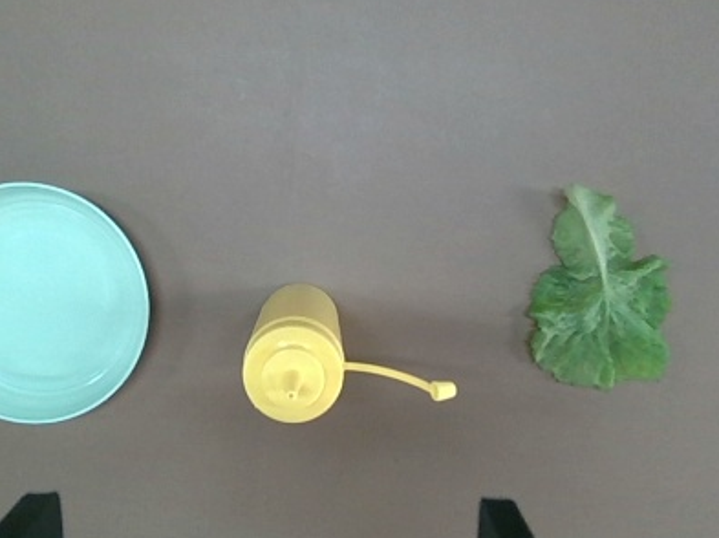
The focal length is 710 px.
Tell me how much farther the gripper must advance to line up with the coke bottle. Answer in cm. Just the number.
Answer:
Not in the image.
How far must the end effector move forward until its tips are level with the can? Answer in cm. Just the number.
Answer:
Not in view.
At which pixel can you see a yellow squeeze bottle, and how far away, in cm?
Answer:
(291,354), 42.4 centimetres
